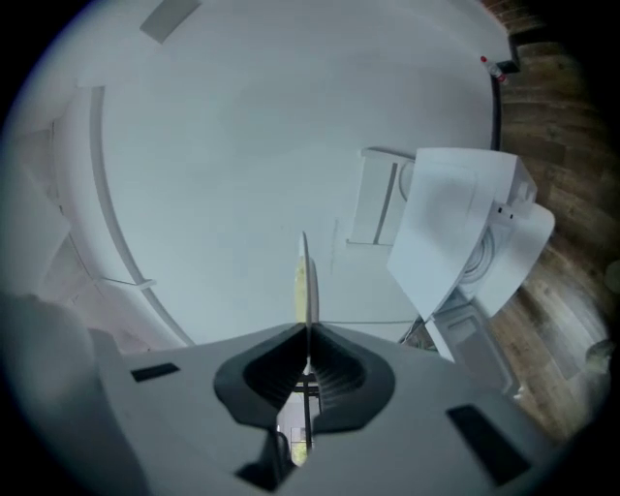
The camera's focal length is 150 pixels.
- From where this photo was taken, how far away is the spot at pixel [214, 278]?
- I'd say 0.636 meters.
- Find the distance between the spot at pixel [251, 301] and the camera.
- Roughly 0.725 meters.
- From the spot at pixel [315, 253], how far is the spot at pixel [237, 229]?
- Close to 0.316 meters.
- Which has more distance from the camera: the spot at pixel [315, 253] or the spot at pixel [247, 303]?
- I'd go with the spot at pixel [247, 303].
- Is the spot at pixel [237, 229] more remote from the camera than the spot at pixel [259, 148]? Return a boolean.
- true
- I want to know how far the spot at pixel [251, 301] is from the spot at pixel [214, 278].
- The distance is about 0.224 meters.
